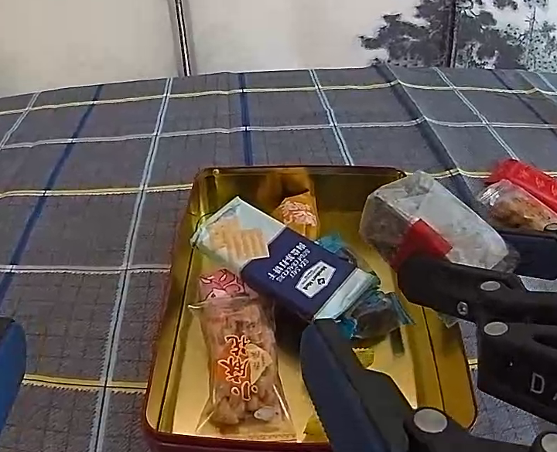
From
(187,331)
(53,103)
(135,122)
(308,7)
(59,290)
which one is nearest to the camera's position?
(187,331)

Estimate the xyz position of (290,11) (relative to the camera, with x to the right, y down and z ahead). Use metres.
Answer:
(0.034, -0.365, 0.765)

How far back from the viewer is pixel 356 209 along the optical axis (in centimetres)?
41.8

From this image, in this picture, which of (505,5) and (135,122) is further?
(505,5)

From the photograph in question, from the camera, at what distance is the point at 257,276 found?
12.27 inches

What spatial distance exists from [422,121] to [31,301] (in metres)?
0.47

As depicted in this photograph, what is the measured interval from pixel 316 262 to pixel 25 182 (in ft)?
1.09

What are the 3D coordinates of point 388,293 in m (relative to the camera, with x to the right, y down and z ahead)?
(0.077, 0.046, 0.320)

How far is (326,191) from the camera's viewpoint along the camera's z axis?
0.41m

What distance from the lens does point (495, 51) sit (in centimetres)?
84.4

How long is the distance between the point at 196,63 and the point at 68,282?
0.57 metres

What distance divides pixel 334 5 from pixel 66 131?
50.4 centimetres

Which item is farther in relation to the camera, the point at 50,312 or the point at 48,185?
the point at 48,185

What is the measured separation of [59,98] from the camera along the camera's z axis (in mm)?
627

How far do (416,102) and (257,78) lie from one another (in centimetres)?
22.9

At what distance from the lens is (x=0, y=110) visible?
1.997 feet

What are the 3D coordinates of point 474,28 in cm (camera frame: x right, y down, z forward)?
(39.5, -36.0, 80.5)

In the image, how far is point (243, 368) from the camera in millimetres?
270

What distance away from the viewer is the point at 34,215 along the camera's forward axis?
16.38 inches

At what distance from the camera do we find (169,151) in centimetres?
50.7

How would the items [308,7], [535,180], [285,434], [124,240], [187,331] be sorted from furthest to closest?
1. [308,7]
2. [535,180]
3. [124,240]
4. [187,331]
5. [285,434]

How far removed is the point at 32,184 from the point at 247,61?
0.49 meters

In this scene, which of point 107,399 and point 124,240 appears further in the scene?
point 124,240
